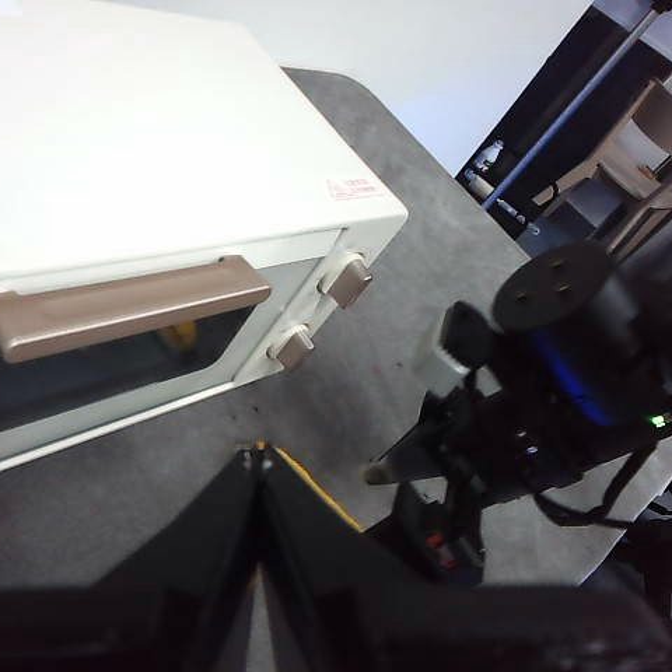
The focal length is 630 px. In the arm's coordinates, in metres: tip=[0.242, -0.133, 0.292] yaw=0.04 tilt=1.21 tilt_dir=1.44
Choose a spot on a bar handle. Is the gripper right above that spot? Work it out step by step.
Bar handle: pixel (48, 322)
Where the gripper would land: (135, 648)
Offset right in the picture ≈ -0.051 m
Offset up in the picture ≈ 0.110 m
Picture right, in the arm's axes = (cos(yaw), sin(yaw)) = (cos(0.04), sin(0.04)) = (0.999, 0.040)
Picture up, in the arm's axes = (-sin(yaw), cos(yaw)) = (-0.040, 0.999)
Move = offset right × picture right + offset up × picture up = -0.051 × (0.999, 0.040) + 0.110 × (-0.040, 0.999) = (-0.055, 0.108) m
New position = tip + move = (0.242, -0.133) + (-0.055, 0.108) = (0.187, -0.025) m
Distance to move = √((-0.055)² + 0.108²) = 0.121 m
Lined up (within 0.02 m)? 0.121 ≥ 0.02, so no
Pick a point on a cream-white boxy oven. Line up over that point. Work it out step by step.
Cream-white boxy oven: pixel (86, 220)
Where the gripper would land: (135, 648)
Offset right in the picture ≈ -0.049 m
Offset up in the picture ≈ 0.164 m
Picture right, in the arm's axes = (cos(yaw), sin(yaw)) = (cos(0.04), sin(0.04)) = (0.999, 0.040)
Picture up, in the arm's axes = (-sin(yaw), cos(yaw)) = (-0.040, 0.999)
Move = offset right × picture right + offset up × picture up = -0.049 × (0.999, 0.040) + 0.164 × (-0.040, 0.999) = (-0.056, 0.162) m
New position = tip + move = (0.242, -0.133) + (-0.056, 0.162) = (0.186, 0.029) m
Distance to move = √((-0.056)² + 0.162²) = 0.171 m
Lined up already (within 0.02 m)? 0.171 ≥ 0.02, so no
